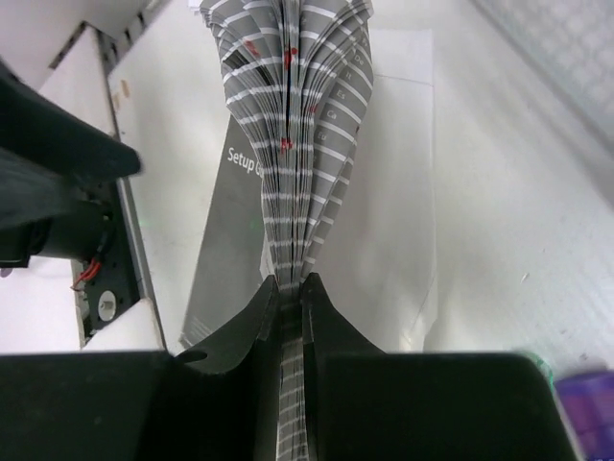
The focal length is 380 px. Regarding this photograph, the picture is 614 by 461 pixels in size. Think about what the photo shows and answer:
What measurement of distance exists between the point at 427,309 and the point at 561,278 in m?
0.069

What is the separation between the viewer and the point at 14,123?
199 mm

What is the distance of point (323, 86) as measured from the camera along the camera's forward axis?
0.369ft

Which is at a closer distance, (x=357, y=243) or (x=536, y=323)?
(x=536, y=323)

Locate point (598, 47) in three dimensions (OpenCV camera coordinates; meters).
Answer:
(0.148, -0.095, 0.192)

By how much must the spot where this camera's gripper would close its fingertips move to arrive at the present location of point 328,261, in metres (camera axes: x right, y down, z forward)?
(0.019, 0.000, 0.109)

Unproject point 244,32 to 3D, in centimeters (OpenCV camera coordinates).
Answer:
(-1.8, -5.6, 10.5)

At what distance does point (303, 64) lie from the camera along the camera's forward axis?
109mm

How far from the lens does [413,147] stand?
0.238 m

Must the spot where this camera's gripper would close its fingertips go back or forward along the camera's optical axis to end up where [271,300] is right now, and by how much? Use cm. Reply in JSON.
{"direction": "back", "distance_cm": 3.7}

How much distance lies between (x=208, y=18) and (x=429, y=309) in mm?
181

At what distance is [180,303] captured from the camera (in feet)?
1.090

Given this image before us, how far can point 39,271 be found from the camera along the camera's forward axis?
0.499m

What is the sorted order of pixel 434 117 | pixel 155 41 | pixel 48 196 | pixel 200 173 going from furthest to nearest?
pixel 155 41 → pixel 200 173 → pixel 434 117 → pixel 48 196

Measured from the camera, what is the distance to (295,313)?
0.101m

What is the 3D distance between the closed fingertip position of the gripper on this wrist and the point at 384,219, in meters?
0.110

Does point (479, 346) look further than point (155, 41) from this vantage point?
No

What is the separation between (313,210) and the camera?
11.9 centimetres

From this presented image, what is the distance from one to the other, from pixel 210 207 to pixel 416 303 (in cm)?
18.9

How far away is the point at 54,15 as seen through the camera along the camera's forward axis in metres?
0.504

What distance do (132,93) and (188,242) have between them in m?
0.211

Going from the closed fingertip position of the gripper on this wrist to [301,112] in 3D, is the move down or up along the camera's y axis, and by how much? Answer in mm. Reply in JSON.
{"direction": "up", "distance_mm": 55}

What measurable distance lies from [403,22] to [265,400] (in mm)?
268

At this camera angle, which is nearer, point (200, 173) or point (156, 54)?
point (200, 173)

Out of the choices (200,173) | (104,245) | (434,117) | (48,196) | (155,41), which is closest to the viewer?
(48,196)

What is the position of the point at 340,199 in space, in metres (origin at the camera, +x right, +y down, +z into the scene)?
(0.010, -0.011, 0.125)

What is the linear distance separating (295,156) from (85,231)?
0.335 meters
